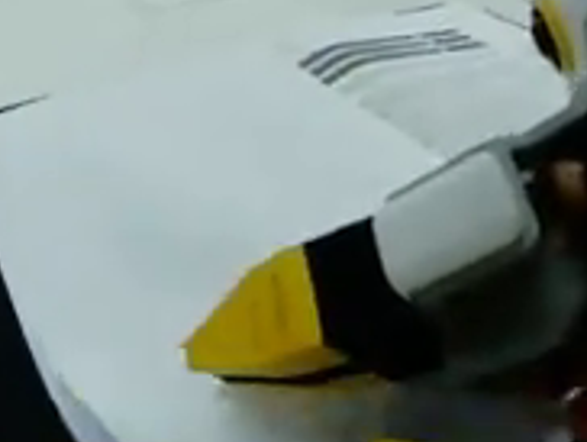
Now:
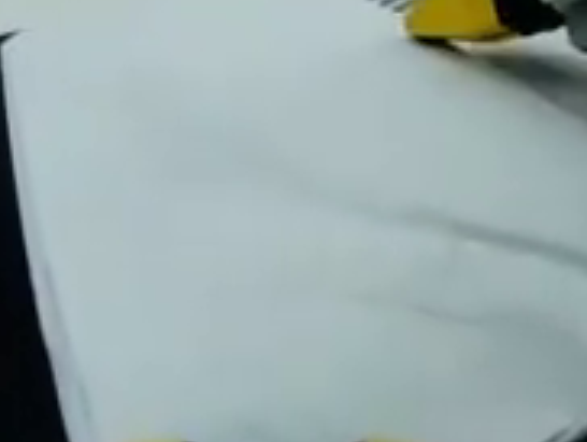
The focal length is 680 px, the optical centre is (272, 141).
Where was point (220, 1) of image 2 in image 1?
[162, 77]
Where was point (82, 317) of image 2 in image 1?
[100, 431]
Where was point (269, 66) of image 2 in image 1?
[218, 156]
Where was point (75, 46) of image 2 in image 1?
[32, 136]
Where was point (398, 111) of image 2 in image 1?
[339, 202]
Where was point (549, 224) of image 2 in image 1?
hidden
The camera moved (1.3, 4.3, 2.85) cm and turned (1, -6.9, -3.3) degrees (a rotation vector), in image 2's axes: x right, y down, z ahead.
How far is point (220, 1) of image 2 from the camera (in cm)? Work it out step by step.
In image 1: (162, 77)
Lens distortion: small
With the camera's turn undone = (162, 77) rotated by (-1, 6.9, 3.3) degrees = (248, 86)
Parallax in y = 86 - 1 = 85 px
Pixels from centre = 86 - 141 = -55 px
Depth = (focal length * move down - pixels from centre * move ahead) / parallax = (680 * 4.3 - (-55) * 2.85) / 85 = (2924 - (-156.75)) / 85 = 3080.75 / 85 = 36.2 cm
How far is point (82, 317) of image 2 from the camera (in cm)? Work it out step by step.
In image 1: (100, 431)
Lens distortion: too large to triangulate
Estimated depth ~ 15.6 cm
